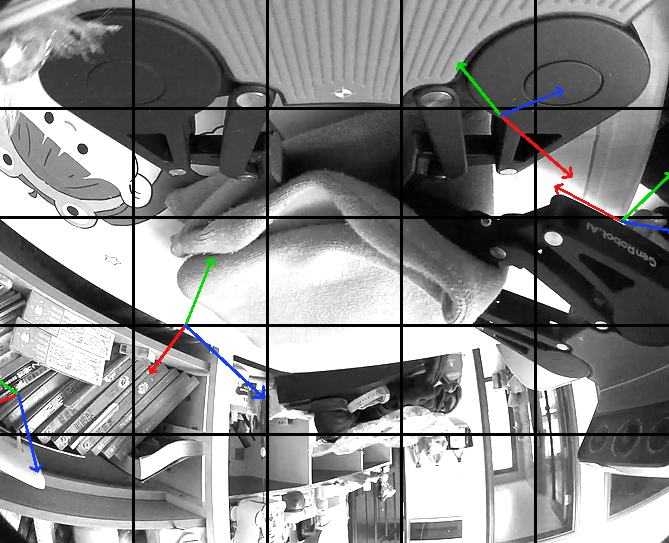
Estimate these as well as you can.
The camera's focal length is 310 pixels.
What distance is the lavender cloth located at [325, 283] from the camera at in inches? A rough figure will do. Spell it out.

Seven inches.

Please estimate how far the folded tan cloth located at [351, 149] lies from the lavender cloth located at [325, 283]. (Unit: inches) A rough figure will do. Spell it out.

Three inches.

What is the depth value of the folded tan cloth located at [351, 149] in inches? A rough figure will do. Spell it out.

Five inches.

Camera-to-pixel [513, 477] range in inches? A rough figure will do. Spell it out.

Eighty-nine inches.

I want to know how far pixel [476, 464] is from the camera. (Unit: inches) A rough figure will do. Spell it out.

Eighty inches.

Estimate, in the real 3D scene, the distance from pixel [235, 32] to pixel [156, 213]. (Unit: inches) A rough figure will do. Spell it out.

Eight inches.

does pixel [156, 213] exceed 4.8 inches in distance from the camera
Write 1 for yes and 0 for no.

1

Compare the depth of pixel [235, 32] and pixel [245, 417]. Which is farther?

Pixel [245, 417].

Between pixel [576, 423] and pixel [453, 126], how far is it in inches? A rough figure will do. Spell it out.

One hundred fourteen inches.

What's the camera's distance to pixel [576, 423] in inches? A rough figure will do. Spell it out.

Seventy-one inches.

